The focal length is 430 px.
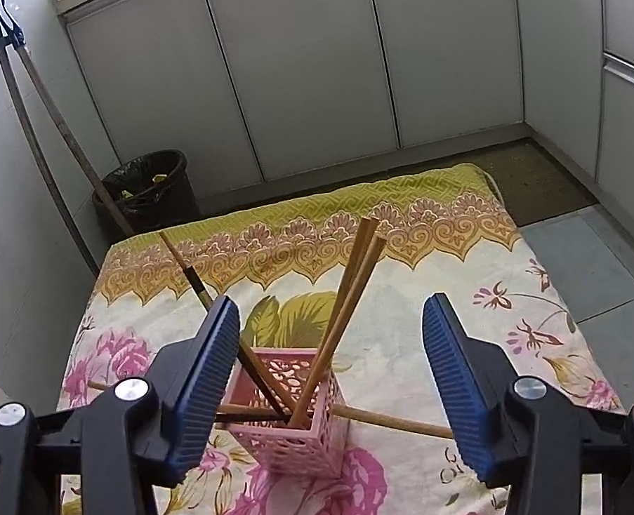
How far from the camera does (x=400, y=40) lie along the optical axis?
1.00m

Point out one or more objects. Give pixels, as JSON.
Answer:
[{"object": "loose chopstick", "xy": [397, 423]}]

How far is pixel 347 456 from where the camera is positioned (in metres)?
0.35

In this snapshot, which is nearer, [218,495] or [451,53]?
[218,495]

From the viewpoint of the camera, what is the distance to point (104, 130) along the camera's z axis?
108.1cm

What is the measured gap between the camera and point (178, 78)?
3.342ft

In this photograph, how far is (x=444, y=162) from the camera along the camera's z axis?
48.19 inches

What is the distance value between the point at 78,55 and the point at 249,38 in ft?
1.57

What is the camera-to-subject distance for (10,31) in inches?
20.90

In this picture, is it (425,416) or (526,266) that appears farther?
(526,266)

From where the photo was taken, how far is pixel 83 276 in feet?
2.92

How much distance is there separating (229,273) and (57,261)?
494 millimetres

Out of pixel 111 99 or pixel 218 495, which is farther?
pixel 111 99

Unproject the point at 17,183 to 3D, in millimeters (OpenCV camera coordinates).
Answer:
(-598, -125, 702)

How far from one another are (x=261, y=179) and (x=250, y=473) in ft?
3.21

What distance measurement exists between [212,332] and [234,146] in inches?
43.98

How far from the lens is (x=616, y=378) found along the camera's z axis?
0.61m

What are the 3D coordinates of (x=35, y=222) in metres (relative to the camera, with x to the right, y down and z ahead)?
(-0.574, -0.053, 0.746)
